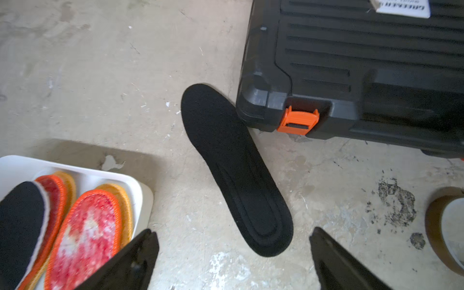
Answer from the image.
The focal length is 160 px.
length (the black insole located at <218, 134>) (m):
0.240
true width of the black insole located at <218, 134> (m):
0.068
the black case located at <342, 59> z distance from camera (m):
0.172
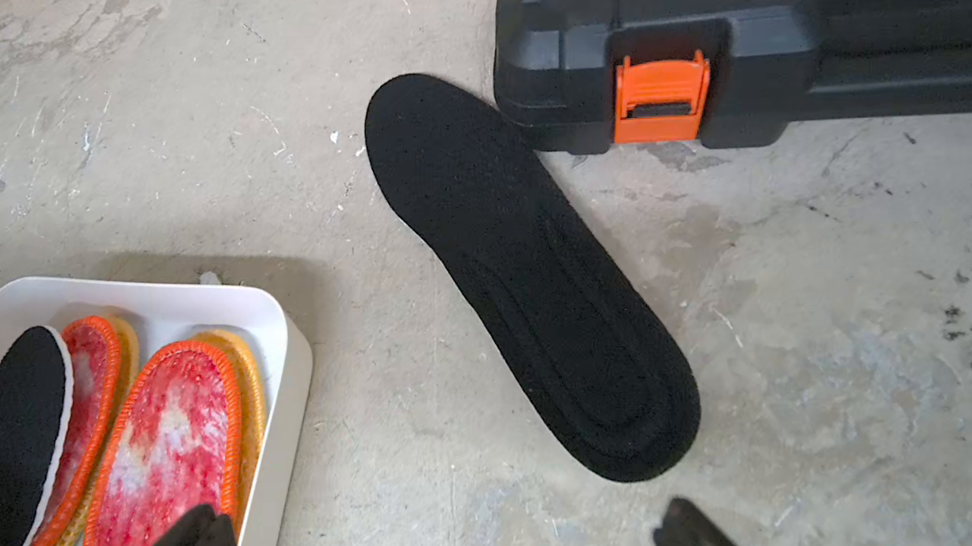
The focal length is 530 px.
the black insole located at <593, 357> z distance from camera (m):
0.234
